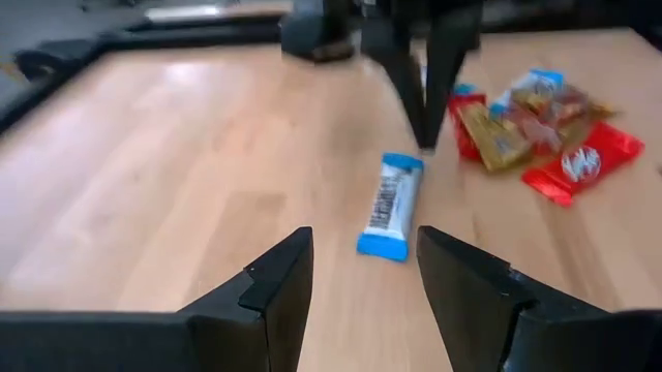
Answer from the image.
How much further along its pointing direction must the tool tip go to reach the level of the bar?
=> 4.7 inches
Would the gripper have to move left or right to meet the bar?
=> right
